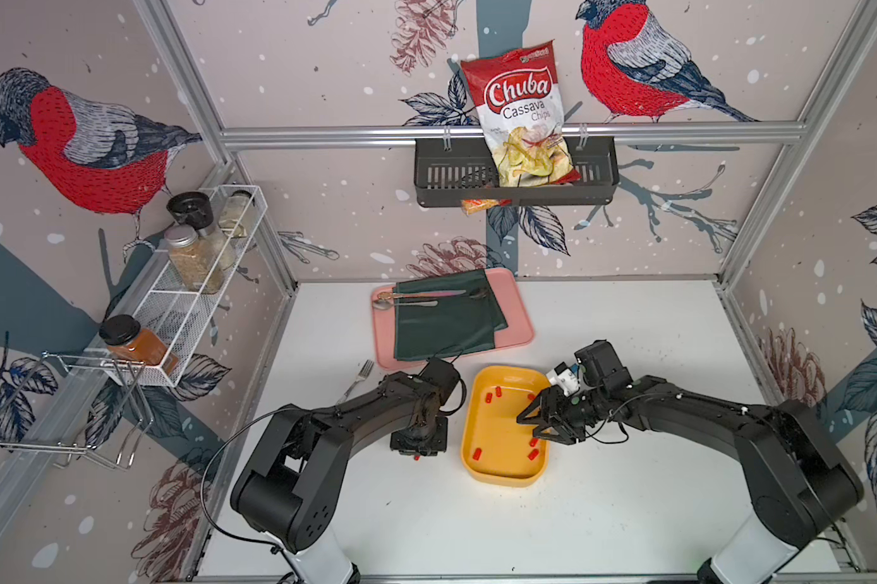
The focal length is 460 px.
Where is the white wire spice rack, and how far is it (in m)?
(207, 240), 0.771 m
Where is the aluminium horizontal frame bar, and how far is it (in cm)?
(230, 129), 94.1 cm
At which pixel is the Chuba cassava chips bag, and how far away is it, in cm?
(517, 92), 82.8 cm
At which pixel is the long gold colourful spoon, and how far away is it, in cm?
(382, 295), 119.2 cm
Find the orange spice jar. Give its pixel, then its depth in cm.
(126, 341), 60.1 cm
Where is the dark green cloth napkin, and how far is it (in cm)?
(434, 327), 113.4 cm
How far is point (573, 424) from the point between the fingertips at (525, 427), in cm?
10.8
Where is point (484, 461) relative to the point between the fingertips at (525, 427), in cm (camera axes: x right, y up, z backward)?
-7.8, -7.7, -3.8
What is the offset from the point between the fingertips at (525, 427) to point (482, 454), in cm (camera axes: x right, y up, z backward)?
-8.2, -6.7, -5.0
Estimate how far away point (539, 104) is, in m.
0.85
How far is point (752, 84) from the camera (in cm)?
90.6
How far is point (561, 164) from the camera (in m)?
0.91
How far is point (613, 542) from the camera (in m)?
0.83
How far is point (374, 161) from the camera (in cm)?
102.8
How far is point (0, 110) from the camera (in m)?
0.55
